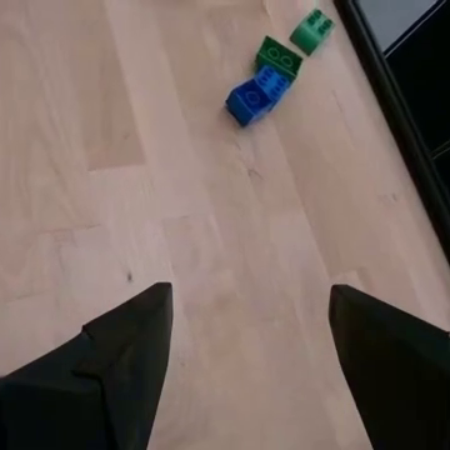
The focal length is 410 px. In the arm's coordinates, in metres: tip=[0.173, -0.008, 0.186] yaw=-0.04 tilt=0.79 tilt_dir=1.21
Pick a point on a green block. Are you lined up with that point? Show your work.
Green block: at (275, 56)
Going straight down, the gripper lands at: (148, 356)
Offset right in the picture: about 0.109 m
Offset up in the picture: about 0.297 m
Picture right, in the arm's axes = (cos(yaw), sin(yaw)) = (cos(-0.04), sin(-0.04)) = (0.999, -0.040)
Picture up, in the arm's axes = (-sin(yaw), cos(yaw)) = (0.040, 0.999)
Move = offset right * picture right + offset up * picture up = 0.109 * (0.999, -0.040) + 0.297 * (0.040, 0.999) = (0.121, 0.292) m
New position = tip + move = (0.173, -0.008) + (0.121, 0.292) = (0.294, 0.284) m
Length of the move = sqrt(0.121^2 + 0.292^2) = 0.316 m
Lined up (within 0.02 m)? 0.316 >= 0.02, so no
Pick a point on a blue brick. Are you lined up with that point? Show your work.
Blue brick: at (248, 100)
Going straight down, the gripper lands at: (148, 356)
Offset right in the picture: about 0.075 m
Offset up in the picture: about 0.229 m
Picture right, in the arm's axes = (cos(yaw), sin(yaw)) = (cos(-0.04), sin(-0.04)) = (0.999, -0.040)
Picture up, in the arm's axes = (-sin(yaw), cos(yaw)) = (0.040, 0.999)
Move = offset right * picture right + offset up * picture up = 0.075 * (0.999, -0.040) + 0.229 * (0.040, 0.999) = (0.084, 0.226) m
New position = tip + move = (0.173, -0.008) + (0.084, 0.226) = (0.257, 0.218) m
Length of the move = sqrt(0.084^2 + 0.226^2) = 0.241 m
Lined up (within 0.02 m)? 0.241 >= 0.02, so no
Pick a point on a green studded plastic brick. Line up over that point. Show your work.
Green studded plastic brick: at (314, 29)
Going straight down, the gripper lands at: (148, 356)
Offset right in the picture: about 0.163 m
Offset up in the picture: about 0.359 m
Picture right, in the arm's axes = (cos(yaw), sin(yaw)) = (cos(-0.04), sin(-0.04)) = (0.999, -0.040)
Picture up, in the arm's axes = (-sin(yaw), cos(yaw)) = (0.040, 0.999)
Move = offset right * picture right + offset up * picture up = 0.163 * (0.999, -0.040) + 0.359 * (0.040, 0.999) = (0.177, 0.352) m
New position = tip + move = (0.173, -0.008) + (0.177, 0.352) = (0.350, 0.344) m
Length of the move = sqrt(0.177^2 + 0.352^2) = 0.394 m
Lined up before moving (within 0.02 m)? 0.394 >= 0.02, so no
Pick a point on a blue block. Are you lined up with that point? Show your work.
Blue block: at (270, 80)
Going straight down, the gripper lands at: (148, 356)
Offset right in the picture: about 0.102 m
Offset up in the picture: about 0.265 m
Picture right, in the arm's axes = (cos(yaw), sin(yaw)) = (cos(-0.04), sin(-0.04)) = (0.999, -0.040)
Picture up, in the arm's axes = (-sin(yaw), cos(yaw)) = (0.040, 0.999)
Move = offset right * picture right + offset up * picture up = 0.102 * (0.999, -0.040) + 0.265 * (0.040, 0.999) = (0.112, 0.261) m
New position = tip + move = (0.173, -0.008) + (0.112, 0.261) = (0.285, 0.253) m
Length of the move = sqrt(0.112^2 + 0.261^2) = 0.284 m
Lined up (within 0.02 m)? 0.284 >= 0.02, so no
